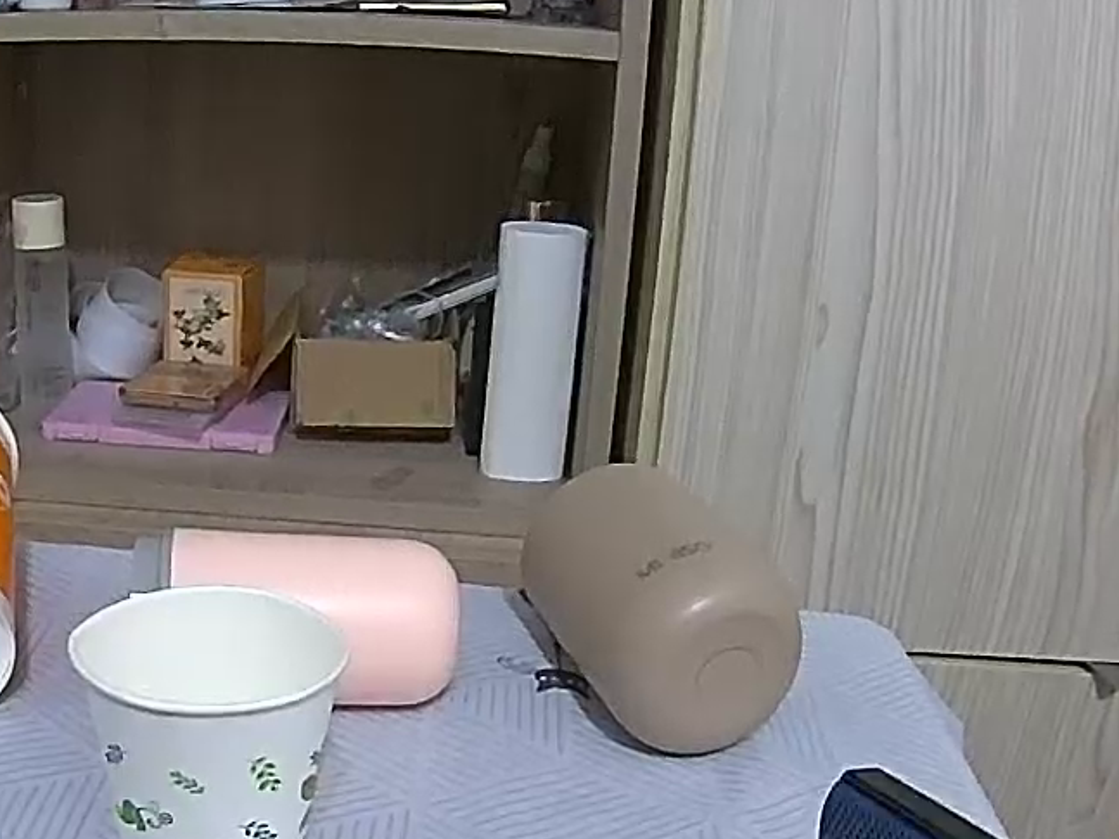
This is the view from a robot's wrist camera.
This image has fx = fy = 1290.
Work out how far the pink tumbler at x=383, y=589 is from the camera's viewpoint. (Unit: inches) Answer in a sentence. From the lens, the pink tumbler at x=383, y=589 is about 18 inches away.
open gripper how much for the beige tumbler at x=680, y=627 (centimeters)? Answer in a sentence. The real width of the beige tumbler at x=680, y=627 is roughly 7 centimeters.
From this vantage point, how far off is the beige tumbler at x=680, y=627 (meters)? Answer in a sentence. In this image, the depth of the beige tumbler at x=680, y=627 is roughly 0.43 meters.
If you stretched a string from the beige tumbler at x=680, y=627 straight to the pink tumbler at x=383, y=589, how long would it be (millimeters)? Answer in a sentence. The beige tumbler at x=680, y=627 and the pink tumbler at x=383, y=589 sit about 104 millimeters from each other.
